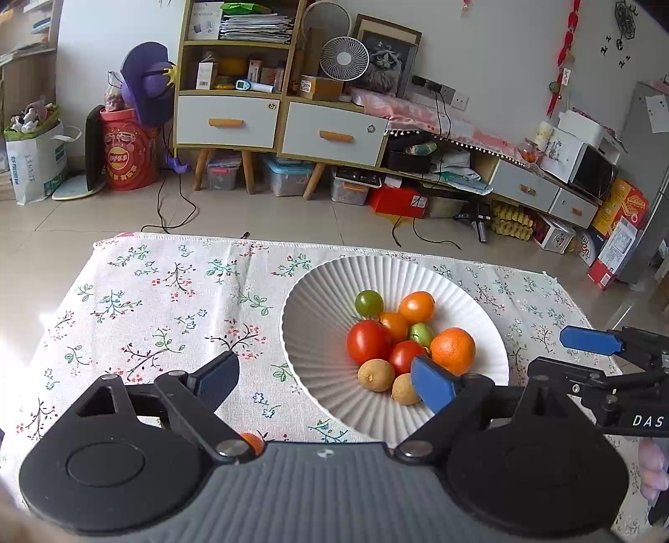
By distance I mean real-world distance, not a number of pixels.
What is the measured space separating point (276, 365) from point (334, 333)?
5.7 cm

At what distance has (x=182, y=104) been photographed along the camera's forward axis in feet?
2.770

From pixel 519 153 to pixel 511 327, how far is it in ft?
4.001

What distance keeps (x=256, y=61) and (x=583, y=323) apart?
1.241 m

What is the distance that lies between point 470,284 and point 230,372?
0.374 metres

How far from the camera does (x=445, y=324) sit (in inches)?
11.78

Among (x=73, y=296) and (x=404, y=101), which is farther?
(x=404, y=101)

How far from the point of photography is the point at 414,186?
1206 mm

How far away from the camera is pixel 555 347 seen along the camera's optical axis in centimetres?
33.9

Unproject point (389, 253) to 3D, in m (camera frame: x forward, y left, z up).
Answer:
(0.412, -0.086, 0.043)

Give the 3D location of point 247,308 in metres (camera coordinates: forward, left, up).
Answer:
(0.297, 0.075, -0.022)

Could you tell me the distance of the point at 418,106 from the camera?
103.8cm

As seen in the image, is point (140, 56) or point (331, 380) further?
point (140, 56)

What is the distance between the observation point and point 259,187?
118.6cm

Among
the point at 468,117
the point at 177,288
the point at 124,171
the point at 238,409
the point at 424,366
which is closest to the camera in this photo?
the point at 424,366

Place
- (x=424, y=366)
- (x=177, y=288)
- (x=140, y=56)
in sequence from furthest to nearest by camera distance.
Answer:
(x=140, y=56), (x=177, y=288), (x=424, y=366)

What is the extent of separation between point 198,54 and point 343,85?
58.1cm

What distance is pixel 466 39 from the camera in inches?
37.80

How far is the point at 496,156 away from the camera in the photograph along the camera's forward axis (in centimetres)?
110.3

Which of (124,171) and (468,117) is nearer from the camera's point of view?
(124,171)

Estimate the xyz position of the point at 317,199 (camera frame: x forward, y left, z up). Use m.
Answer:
(1.222, 0.029, 0.346)

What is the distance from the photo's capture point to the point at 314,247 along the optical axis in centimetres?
38.8

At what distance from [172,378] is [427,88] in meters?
1.459
